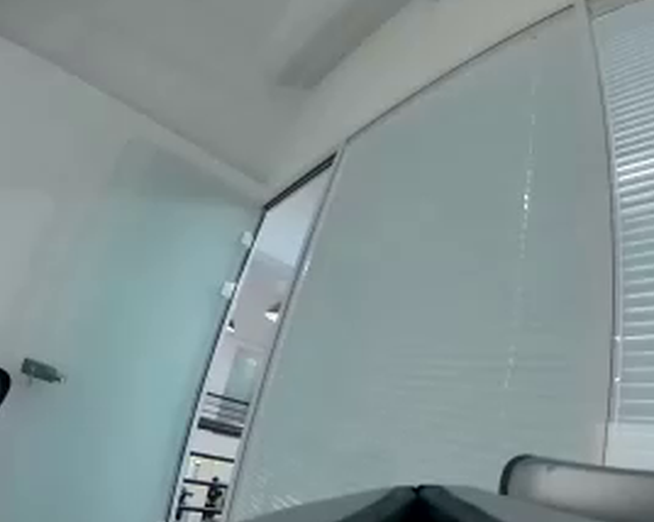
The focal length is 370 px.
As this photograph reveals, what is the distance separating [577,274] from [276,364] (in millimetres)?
1037

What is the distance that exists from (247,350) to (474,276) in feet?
7.082

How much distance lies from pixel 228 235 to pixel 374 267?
1.587 meters

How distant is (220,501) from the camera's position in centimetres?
221.6

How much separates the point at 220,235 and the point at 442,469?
83.00 inches

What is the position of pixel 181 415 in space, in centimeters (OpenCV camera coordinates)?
(-86.2, 86.0, 201.4)

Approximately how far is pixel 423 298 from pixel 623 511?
76.3 cm

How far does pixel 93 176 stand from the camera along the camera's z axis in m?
2.053

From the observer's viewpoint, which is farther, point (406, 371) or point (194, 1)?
point (194, 1)

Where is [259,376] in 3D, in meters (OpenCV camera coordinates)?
(-0.263, 0.431, 1.372)

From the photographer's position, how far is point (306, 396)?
3.453 ft

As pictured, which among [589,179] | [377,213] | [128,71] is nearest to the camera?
[589,179]

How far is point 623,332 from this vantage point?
1.388ft

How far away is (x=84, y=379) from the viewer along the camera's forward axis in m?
1.794

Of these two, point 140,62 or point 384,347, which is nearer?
point 384,347

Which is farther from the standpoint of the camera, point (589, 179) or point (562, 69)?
point (562, 69)

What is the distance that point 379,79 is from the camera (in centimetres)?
181.5

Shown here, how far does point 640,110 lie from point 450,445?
0.766m

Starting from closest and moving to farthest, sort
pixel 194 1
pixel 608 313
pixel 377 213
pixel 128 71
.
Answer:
1. pixel 608 313
2. pixel 377 213
3. pixel 128 71
4. pixel 194 1

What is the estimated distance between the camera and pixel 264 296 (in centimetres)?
279.8

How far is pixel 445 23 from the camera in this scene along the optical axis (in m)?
1.530

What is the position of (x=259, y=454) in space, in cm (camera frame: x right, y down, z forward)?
(-24.2, 62.6, 112.9)

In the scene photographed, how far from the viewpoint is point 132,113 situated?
225.6 cm
